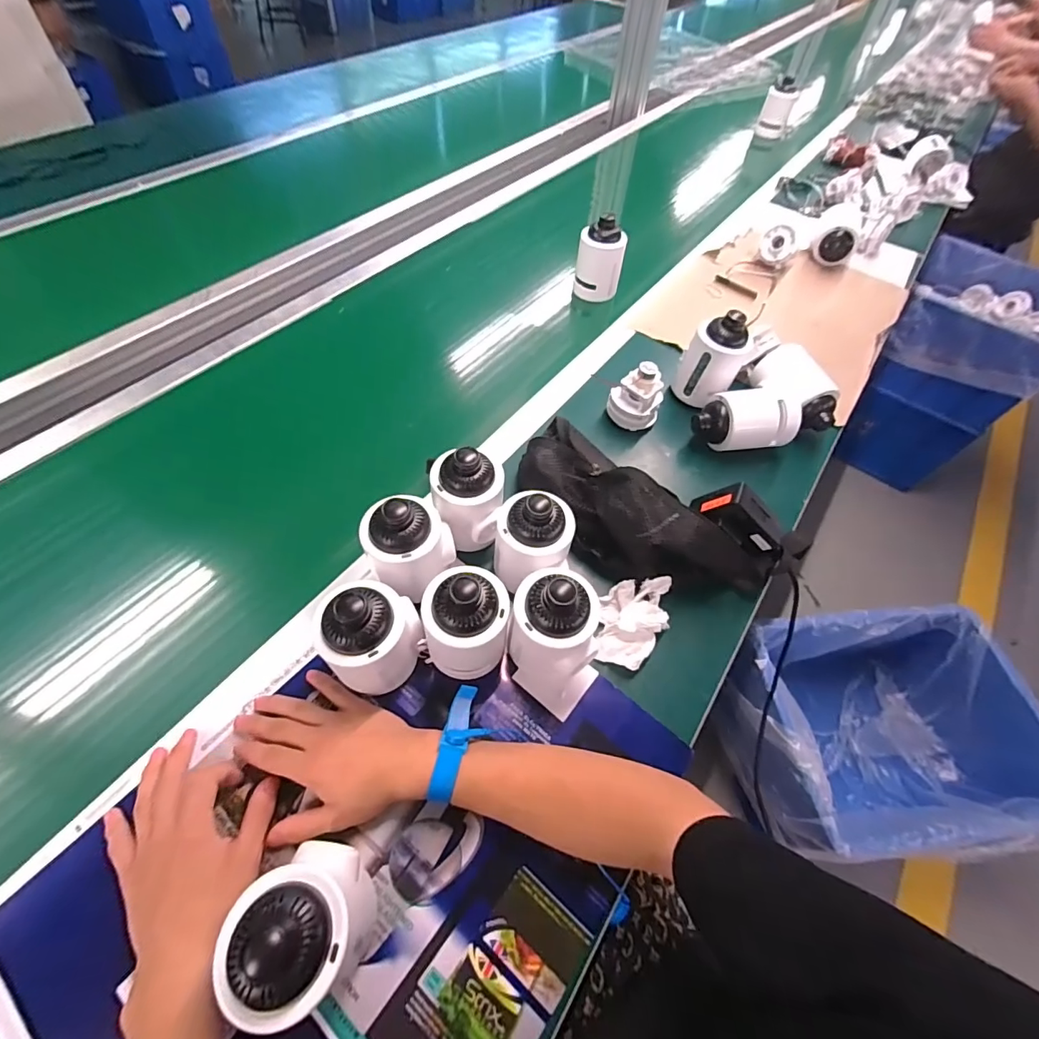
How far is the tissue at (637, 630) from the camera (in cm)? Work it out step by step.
Endpoints: (631, 580), (631, 672)
True size: about 9.7 cm
Size in pixels = 672 - 580 = 92 px
Focal length: about 470 px
Distance from the camera = focal length * true size / size in pixels = 470 * 9.7 / 92 = 49.6 cm
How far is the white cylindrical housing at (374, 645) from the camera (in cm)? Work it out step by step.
Endpoints: (367, 579), (368, 696)
True size: about 10.3 cm
Size in pixels = sqrt((368 - 367)^2 + (696 - 579)^2) = 117 px
Distance from the camera = focal length * true size / size in pixels = 470 * 10.3 / 117 = 41.4 cm
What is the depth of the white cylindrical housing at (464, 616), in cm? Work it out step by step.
Endpoints: (464, 565), (464, 682)
True size: about 10.8 cm
Size in pixels = 682 - 565 = 117 px
Distance from the camera = focal length * true size / size in pixels = 470 * 10.8 / 117 = 43.4 cm
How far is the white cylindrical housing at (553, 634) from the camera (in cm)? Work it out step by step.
Endpoints: (558, 568), (558, 682)
True size: about 10.6 cm
Size in pixels = 682 - 568 = 114 px
Distance from the camera = focal length * true size / size in pixels = 470 * 10.6 / 114 = 43.7 cm
